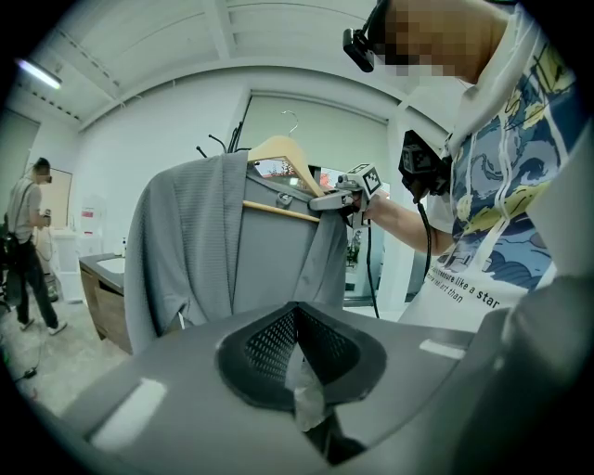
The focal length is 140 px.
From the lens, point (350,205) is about 31 cm away.
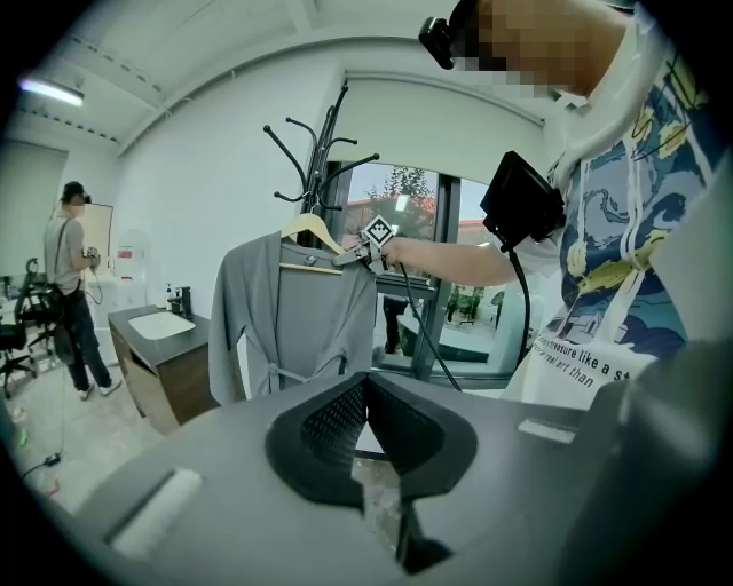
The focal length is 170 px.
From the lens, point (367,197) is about 98 cm away.
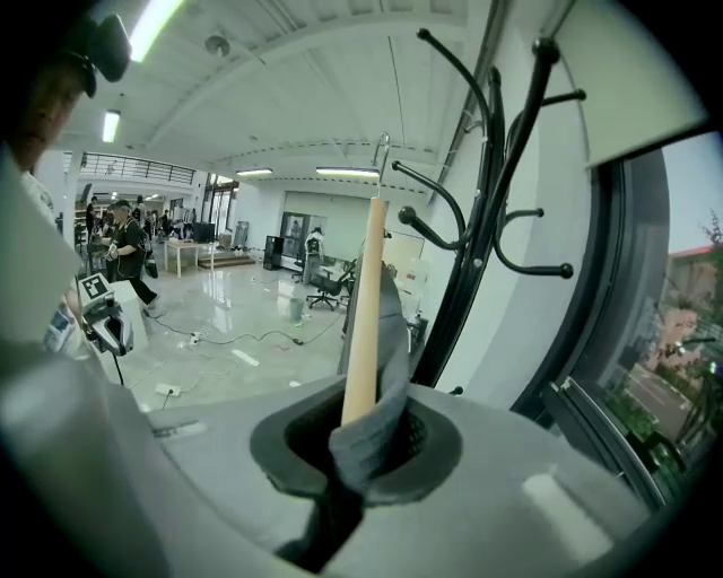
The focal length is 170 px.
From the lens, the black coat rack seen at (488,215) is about 19 cm away.
